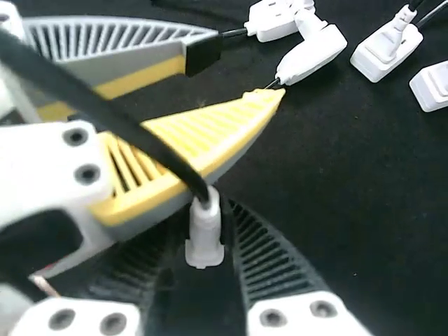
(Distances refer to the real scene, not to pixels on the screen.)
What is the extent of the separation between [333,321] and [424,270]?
0.604 ft

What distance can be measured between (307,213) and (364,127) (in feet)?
0.267

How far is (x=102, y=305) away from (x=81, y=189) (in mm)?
29

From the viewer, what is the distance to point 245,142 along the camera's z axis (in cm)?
9.1

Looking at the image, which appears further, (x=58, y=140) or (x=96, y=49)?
(x=96, y=49)

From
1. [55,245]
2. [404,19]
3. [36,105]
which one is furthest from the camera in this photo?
[404,19]

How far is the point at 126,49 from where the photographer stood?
9.6 cm

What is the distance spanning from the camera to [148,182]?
0.076 meters

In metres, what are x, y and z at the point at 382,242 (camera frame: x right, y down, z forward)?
(0.113, 0.055, 0.221)

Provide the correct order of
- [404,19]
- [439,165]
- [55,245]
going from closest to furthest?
[55,245] → [404,19] → [439,165]

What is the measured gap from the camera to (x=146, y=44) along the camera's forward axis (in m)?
0.099

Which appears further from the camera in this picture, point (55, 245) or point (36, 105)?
point (36, 105)

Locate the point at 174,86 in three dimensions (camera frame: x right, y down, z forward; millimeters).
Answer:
(-38, -64, 266)

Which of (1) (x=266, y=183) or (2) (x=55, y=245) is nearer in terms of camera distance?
(2) (x=55, y=245)

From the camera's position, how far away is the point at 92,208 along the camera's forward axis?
0.219 ft

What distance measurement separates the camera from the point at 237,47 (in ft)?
0.894

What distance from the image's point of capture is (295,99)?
0.256 m

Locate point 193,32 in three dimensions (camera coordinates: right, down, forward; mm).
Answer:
(-9, -43, 105)

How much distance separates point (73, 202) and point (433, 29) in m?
0.314

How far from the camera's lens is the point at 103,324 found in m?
0.071

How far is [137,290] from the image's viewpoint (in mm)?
84

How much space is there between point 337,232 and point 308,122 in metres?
0.085
